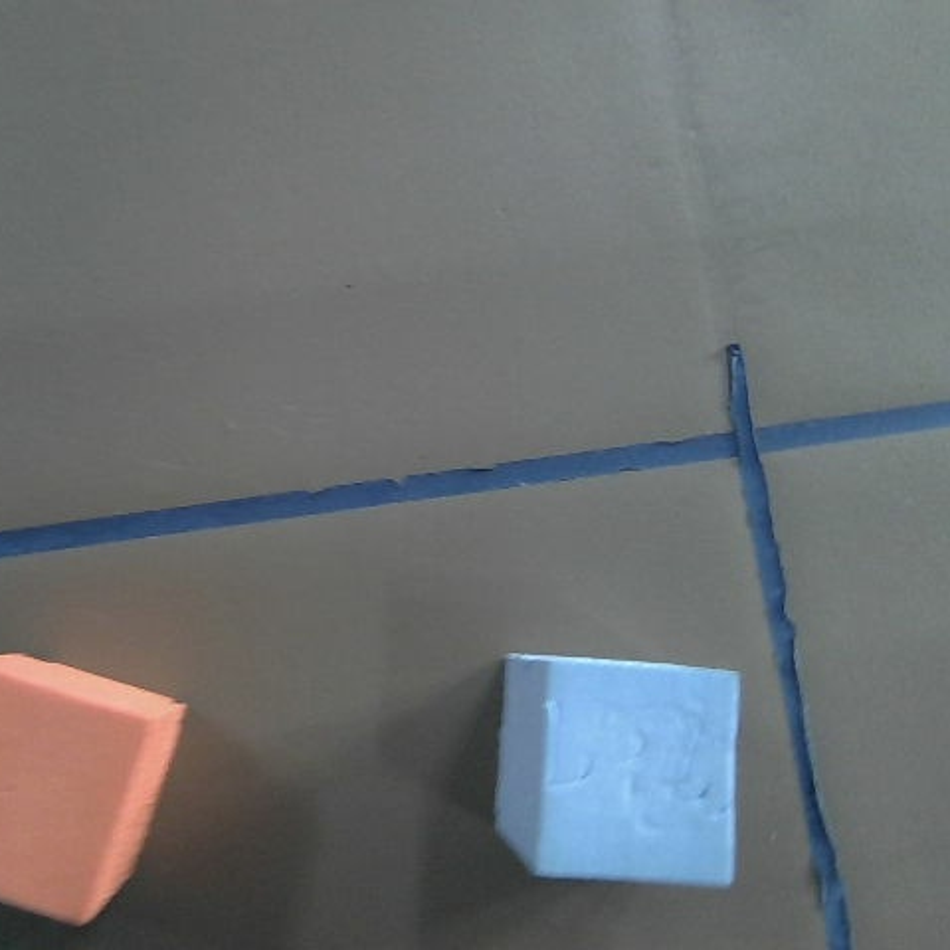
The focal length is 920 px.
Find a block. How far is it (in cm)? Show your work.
Position in the image: (616, 786)
Endpoints: (612, 880), (624, 661)
Apparent size = √((624 - 612)² + (880 - 661)²) = 219 px
Real size ≈ 6.2 cm
Distance = focal length · real size / apparent size = 920 · 6.2 / 219 = 26.0 cm
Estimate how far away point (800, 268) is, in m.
0.360
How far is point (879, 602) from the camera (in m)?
0.343
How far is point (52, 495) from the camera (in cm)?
33.7
